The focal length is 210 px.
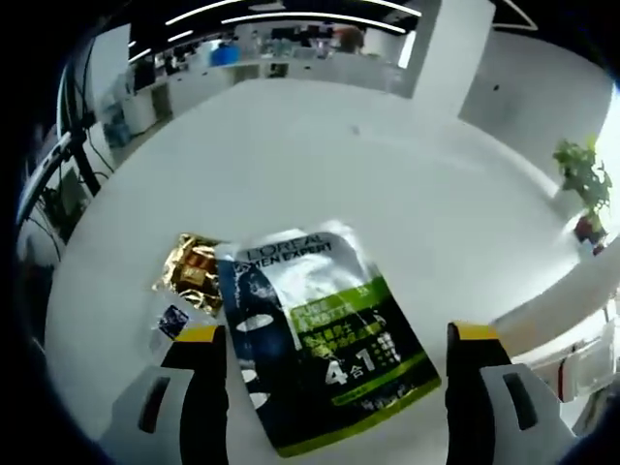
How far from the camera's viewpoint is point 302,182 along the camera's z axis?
212mm

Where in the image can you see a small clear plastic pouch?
[172,321]

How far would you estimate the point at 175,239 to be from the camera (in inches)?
5.79

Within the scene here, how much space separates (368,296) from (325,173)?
0.148m

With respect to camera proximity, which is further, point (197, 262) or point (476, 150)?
point (476, 150)

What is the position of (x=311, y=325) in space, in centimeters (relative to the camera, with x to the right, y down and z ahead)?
(-1.2, 5.5, 12.4)

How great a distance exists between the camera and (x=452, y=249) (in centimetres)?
18.5

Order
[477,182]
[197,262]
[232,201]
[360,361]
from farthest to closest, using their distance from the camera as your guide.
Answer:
[477,182] > [232,201] > [197,262] > [360,361]

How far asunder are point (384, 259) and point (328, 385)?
0.349 ft

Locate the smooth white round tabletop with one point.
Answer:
(320, 165)

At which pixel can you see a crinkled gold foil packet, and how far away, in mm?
[191, 273], 130 mm

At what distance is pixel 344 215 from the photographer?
0.625ft

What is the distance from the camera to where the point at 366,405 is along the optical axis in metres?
0.095

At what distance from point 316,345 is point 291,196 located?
0.139 meters

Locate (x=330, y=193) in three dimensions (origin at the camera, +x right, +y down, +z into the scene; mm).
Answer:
(1, -46, 208)

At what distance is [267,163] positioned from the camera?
229 millimetres

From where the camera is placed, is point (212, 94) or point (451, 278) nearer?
point (451, 278)

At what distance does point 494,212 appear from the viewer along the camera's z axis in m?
0.250

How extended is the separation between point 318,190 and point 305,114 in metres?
0.244

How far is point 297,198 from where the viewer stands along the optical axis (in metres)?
0.197
